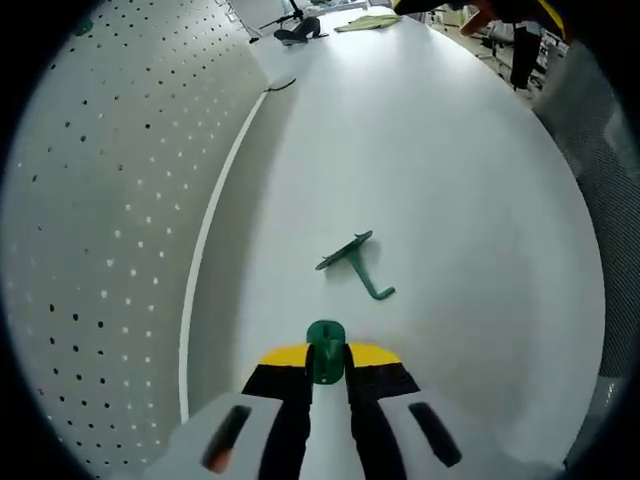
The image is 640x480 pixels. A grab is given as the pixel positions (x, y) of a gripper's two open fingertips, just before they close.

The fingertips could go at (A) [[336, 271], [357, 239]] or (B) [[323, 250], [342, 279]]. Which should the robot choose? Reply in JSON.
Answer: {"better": "B", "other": "too_narrow"}

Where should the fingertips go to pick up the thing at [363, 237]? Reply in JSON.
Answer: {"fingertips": [[333, 228], [371, 279]]}

